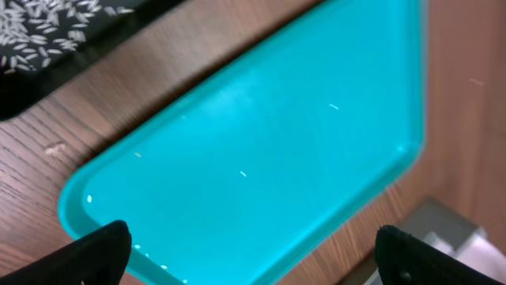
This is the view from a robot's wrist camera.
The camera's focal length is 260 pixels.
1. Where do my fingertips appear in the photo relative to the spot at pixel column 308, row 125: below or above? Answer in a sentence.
The fingertips appear below the spot at pixel column 308, row 125 in the photo.
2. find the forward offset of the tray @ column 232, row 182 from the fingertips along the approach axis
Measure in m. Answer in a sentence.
The forward offset of the tray @ column 232, row 182 from the gripper's fingertips along the approach axis is 0.158 metres.
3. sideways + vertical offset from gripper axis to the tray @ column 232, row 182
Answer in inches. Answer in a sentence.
The sideways and vertical offset from the gripper's axis to the tray @ column 232, row 182 is 0.9 inches left and 3.4 inches down.
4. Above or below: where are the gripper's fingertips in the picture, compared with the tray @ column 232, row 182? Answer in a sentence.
The gripper's fingertips appear below the tray @ column 232, row 182 in the picture.
